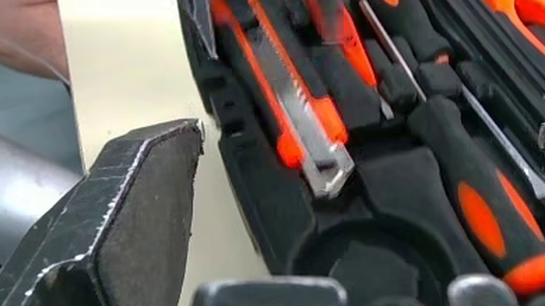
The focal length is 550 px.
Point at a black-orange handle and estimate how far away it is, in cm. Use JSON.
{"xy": [491, 207], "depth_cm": 20.9}
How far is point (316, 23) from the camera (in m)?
0.28
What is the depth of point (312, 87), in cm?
24.1
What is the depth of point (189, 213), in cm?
9.4
